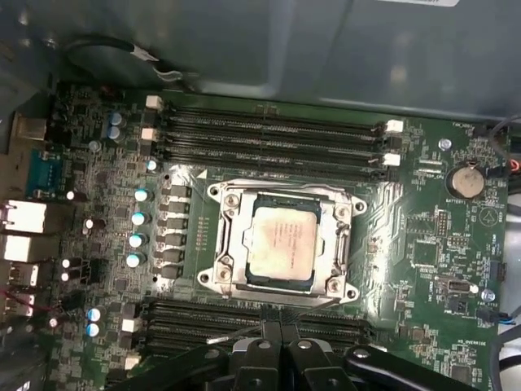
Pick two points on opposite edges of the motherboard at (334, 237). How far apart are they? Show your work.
Actual size ≈ 29.2 cm
Opposite edges: (59, 237), (503, 237)
Apparent size = 503 - 59 = 444 px
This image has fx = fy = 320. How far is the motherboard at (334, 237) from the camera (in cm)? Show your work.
Depth = focal length * actual size / apparent size = 320 * 29.2 / 444 = 21.0 cm
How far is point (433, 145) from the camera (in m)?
0.212
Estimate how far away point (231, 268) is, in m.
0.205
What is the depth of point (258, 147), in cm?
20.9
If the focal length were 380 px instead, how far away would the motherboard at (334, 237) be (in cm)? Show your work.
Depth = focal length * actual size / apparent size = 380 * 29.2 / 444 = 25.0 cm
